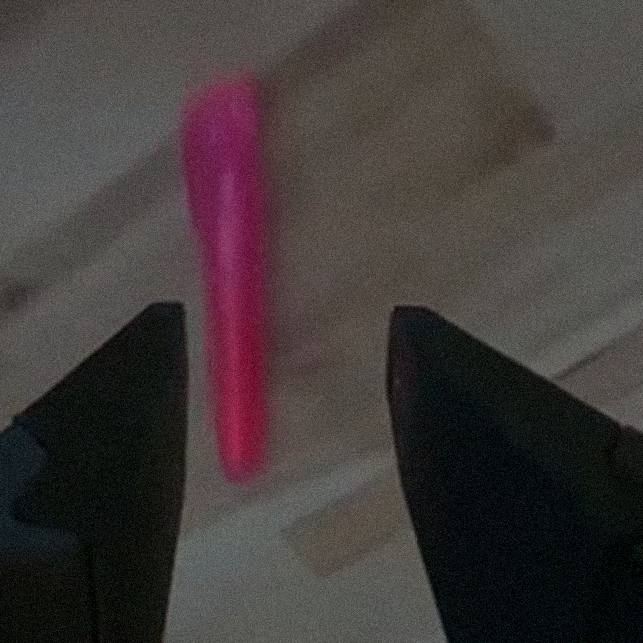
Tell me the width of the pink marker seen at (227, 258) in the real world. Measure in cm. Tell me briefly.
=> It's about 1.5cm across.
